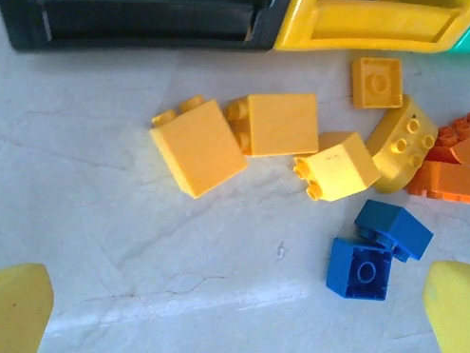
Where would you grab the small orange lego @ (439, 180), its right or left side, to pull it out toward the nearest side edge of the image? -> right
Told to pick the object farther left in the photo, which should the robot choose: the small orange lego @ (439, 180) or the yellow lego @ (272, 125)? -> the yellow lego
If this image loads line by line from the bottom up, which of the yellow lego @ (272, 125) or the small orange lego @ (439, 180) appears on screen first? -> the small orange lego
